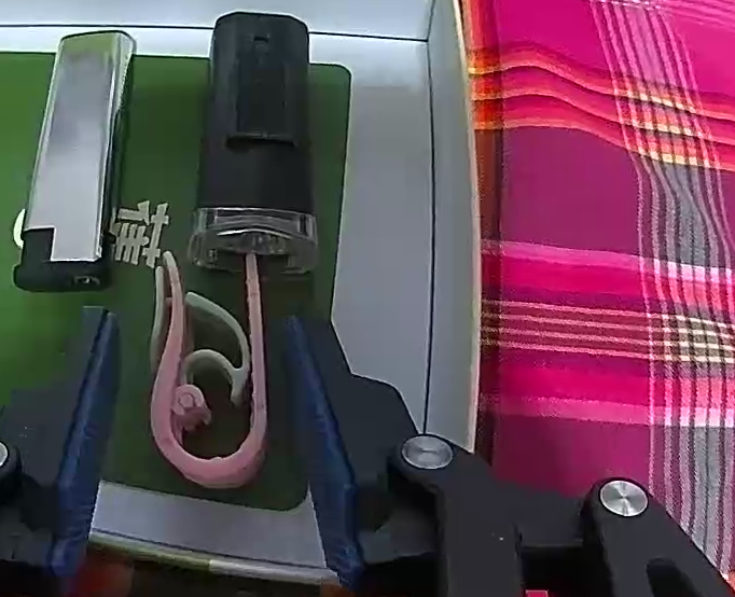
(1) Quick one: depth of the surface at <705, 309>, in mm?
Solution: 155 millimeters
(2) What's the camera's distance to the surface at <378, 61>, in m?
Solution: 0.176 meters
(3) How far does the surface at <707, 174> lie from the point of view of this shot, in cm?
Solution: 17.2 centimeters
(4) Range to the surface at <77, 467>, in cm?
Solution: 7.9 centimeters
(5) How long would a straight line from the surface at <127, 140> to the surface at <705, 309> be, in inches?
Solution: 6.1 inches
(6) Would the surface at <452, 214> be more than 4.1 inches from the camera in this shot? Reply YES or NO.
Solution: YES
